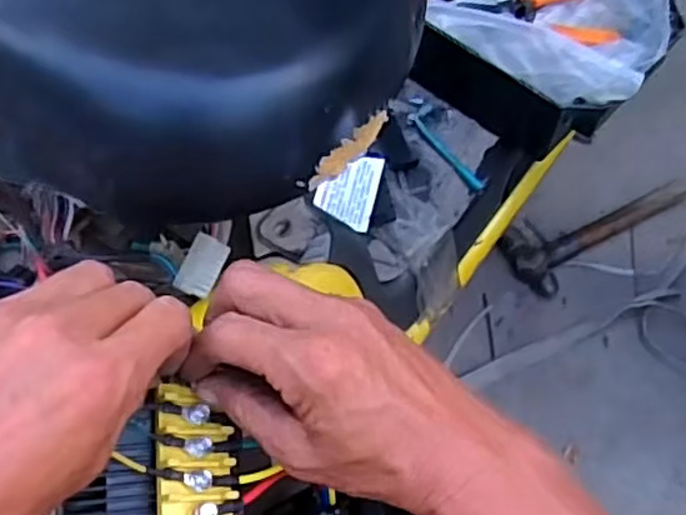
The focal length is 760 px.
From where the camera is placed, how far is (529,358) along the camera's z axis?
1.01 meters

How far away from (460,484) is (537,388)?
71.3 cm

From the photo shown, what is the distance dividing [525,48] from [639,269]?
487mm

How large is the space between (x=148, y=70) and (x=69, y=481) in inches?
6.83

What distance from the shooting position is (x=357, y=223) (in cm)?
68.5

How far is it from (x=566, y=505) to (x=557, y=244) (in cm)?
78.0

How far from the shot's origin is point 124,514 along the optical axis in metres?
0.36

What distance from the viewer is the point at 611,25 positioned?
2.365 feet

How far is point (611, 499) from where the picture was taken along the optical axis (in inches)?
36.04

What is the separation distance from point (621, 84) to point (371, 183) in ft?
0.77

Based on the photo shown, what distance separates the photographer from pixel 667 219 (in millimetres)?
1093

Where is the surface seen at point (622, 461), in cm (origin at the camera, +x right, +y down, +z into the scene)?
(34.5, 25.2, 91.9)

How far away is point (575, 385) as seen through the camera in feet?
3.26

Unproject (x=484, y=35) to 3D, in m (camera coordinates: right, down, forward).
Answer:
(0.129, -0.201, 0.705)

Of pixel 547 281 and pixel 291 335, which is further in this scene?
pixel 547 281

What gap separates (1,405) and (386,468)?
0.15 metres

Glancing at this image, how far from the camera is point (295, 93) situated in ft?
1.15

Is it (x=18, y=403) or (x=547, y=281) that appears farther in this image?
(x=547, y=281)

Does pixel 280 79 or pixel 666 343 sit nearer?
pixel 280 79

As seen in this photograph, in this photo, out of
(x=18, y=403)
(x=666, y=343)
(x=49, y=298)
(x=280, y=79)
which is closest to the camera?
(x=18, y=403)

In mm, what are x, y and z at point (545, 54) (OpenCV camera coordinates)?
(178, -178, 679)

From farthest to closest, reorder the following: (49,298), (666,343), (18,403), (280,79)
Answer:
(666,343) → (280,79) → (49,298) → (18,403)

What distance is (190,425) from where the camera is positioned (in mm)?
366
